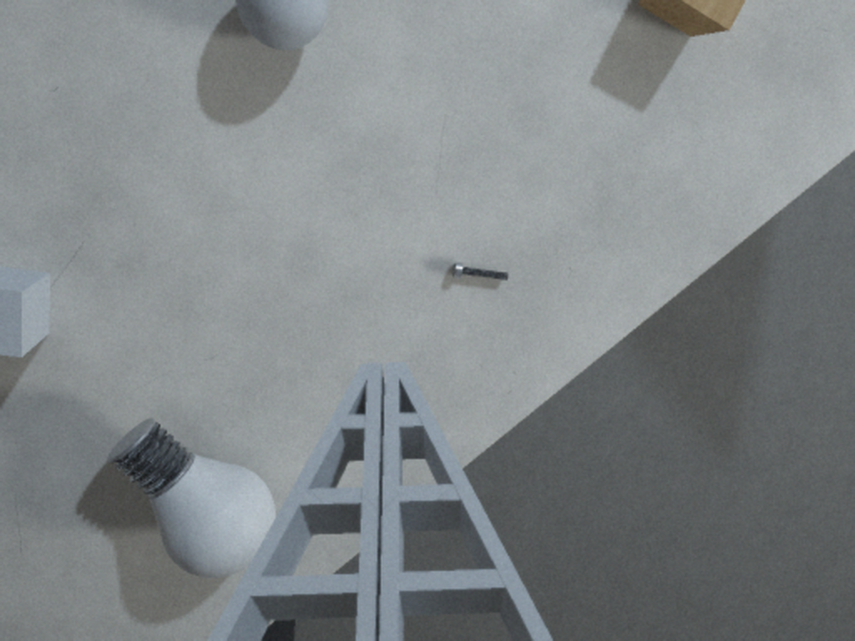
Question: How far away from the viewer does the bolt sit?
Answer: 11.8 inches

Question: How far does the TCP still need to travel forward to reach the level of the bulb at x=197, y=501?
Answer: 1.3 inches

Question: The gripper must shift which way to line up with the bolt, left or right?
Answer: right

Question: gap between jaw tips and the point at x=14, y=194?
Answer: 8.2 inches

